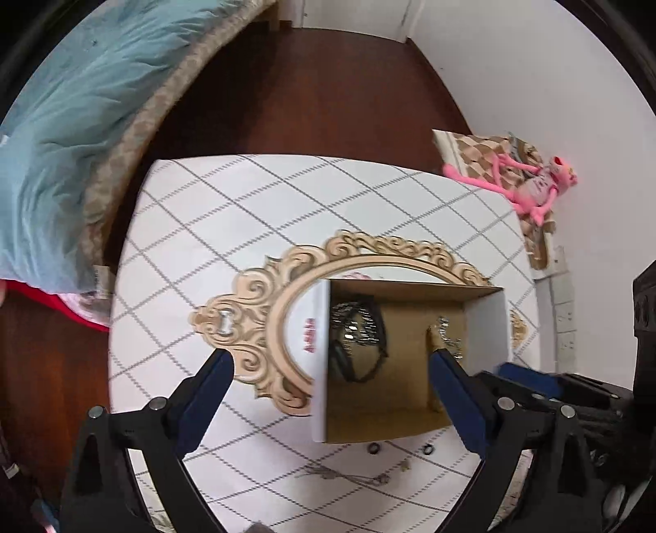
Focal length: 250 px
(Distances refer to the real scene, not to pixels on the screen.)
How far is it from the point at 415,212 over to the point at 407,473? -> ~311 mm
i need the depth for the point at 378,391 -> ~230 mm
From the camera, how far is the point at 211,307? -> ~231 mm
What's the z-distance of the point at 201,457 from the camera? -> ~186 mm
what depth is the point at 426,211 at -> ~296 mm
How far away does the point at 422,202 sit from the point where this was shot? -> ~299 mm
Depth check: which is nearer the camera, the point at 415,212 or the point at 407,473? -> The point at 407,473
